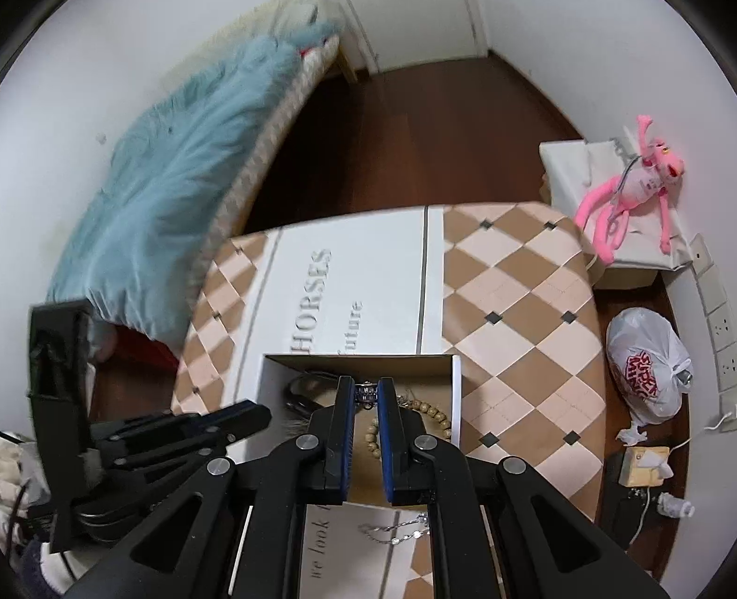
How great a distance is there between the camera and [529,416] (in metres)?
0.22

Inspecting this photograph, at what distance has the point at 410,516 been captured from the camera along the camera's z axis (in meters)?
0.21

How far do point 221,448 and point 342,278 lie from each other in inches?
10.13

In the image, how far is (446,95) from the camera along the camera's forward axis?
129.2 centimetres

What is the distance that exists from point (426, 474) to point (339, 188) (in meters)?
1.22

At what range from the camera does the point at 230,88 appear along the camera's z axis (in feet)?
2.58

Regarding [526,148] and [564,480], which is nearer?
[564,480]

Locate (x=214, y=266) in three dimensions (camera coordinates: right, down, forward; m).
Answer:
(-0.278, -0.062, 0.466)

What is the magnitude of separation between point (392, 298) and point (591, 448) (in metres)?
0.27

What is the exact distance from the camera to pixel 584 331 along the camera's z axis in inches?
9.14

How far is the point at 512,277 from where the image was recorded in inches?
11.23

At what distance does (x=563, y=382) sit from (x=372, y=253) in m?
0.27

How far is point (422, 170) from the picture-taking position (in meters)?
1.06

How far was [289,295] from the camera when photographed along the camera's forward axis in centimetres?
37.4

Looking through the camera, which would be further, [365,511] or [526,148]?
[526,148]

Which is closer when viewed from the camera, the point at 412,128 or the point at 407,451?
the point at 407,451

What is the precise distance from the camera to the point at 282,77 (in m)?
0.79

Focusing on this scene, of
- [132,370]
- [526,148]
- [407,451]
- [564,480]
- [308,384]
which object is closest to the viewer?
[407,451]

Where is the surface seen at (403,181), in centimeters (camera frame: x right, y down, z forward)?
(13.7, -46.0, 105.8)

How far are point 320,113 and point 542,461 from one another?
6.626ft

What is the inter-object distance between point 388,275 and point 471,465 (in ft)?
0.92

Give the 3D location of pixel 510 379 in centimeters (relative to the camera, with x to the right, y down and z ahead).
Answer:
(13.5, 7.4, 24.3)

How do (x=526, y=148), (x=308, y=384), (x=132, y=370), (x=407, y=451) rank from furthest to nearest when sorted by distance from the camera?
(x=132, y=370), (x=526, y=148), (x=308, y=384), (x=407, y=451)
